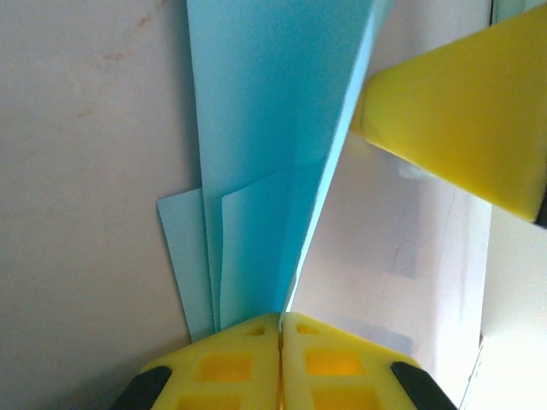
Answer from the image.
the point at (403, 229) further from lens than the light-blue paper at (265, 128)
Yes
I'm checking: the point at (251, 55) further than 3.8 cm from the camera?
Yes
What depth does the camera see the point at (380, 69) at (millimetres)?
Around 146 mm
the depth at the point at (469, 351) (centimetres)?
Around 45.8 cm
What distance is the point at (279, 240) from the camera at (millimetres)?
Around 86 mm
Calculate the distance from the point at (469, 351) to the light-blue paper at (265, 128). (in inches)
Around 20.3 in
